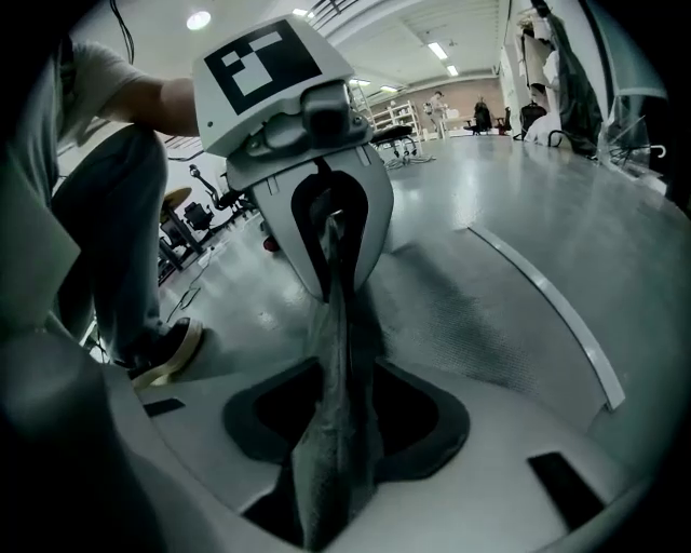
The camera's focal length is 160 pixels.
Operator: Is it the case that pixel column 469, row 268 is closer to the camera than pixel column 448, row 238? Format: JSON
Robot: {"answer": true}
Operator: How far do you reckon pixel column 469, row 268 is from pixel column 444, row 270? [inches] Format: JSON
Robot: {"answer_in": 1.2}
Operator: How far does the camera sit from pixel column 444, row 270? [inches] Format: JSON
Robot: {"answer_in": 7.3}
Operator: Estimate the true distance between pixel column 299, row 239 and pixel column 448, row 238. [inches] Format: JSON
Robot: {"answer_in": 8.9}
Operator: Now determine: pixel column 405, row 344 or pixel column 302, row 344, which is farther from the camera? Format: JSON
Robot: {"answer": "pixel column 302, row 344"}
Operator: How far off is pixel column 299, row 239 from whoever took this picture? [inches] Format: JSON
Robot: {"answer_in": 4.1}
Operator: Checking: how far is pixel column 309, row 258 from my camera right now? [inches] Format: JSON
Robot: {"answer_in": 4.2}
